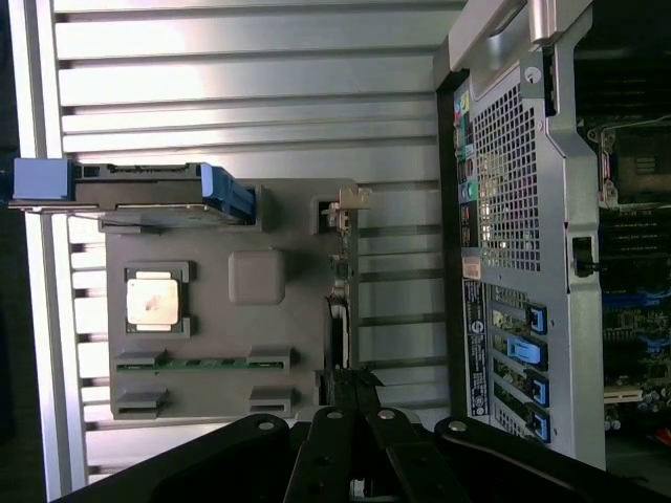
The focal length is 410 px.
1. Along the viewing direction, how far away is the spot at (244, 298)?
22 centimeters
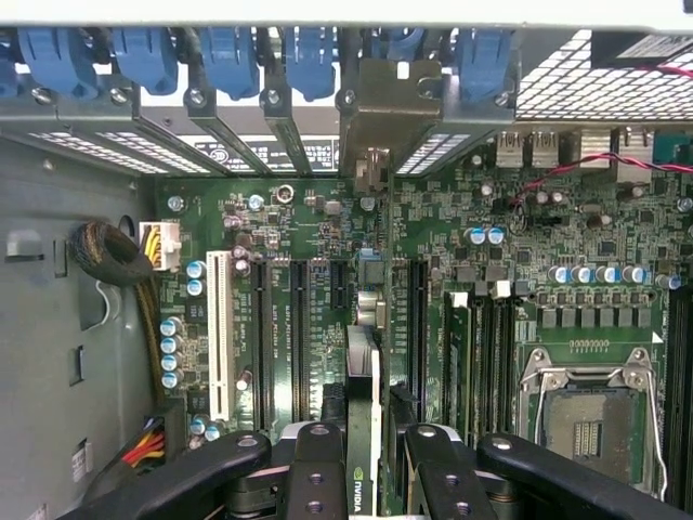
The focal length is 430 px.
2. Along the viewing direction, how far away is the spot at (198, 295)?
22 centimeters
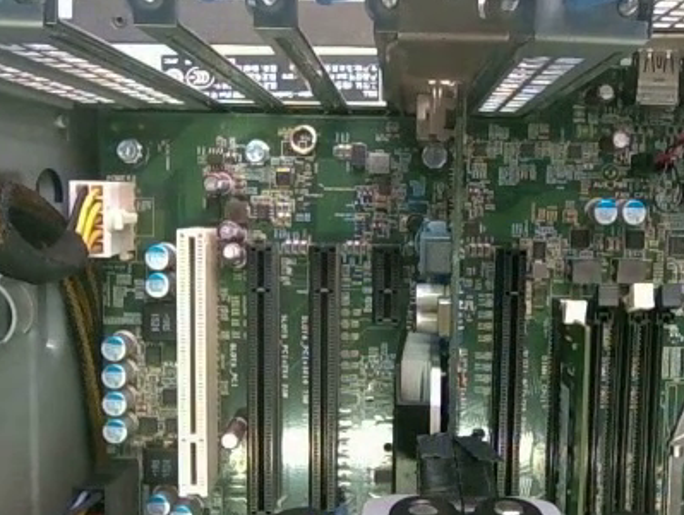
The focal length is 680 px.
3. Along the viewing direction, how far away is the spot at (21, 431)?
21 centimeters
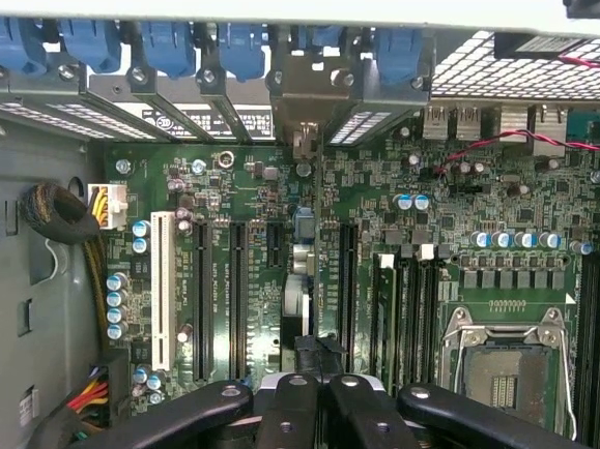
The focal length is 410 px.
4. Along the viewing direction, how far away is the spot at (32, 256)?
17 centimeters
